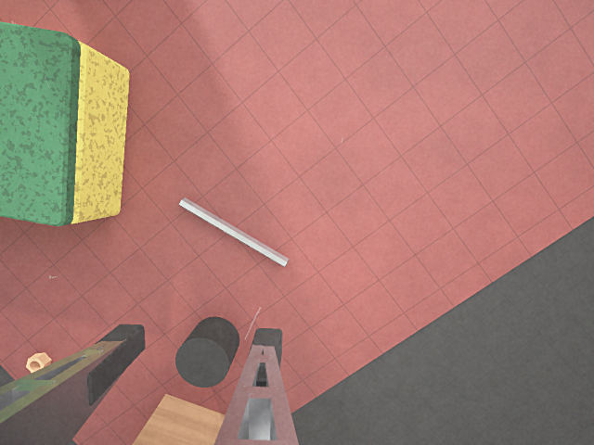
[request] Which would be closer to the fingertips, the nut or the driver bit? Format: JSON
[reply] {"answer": "driver bit"}
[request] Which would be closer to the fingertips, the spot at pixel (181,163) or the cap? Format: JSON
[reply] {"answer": "cap"}
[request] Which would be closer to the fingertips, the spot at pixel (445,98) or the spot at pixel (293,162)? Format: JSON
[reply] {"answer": "spot at pixel (293,162)"}
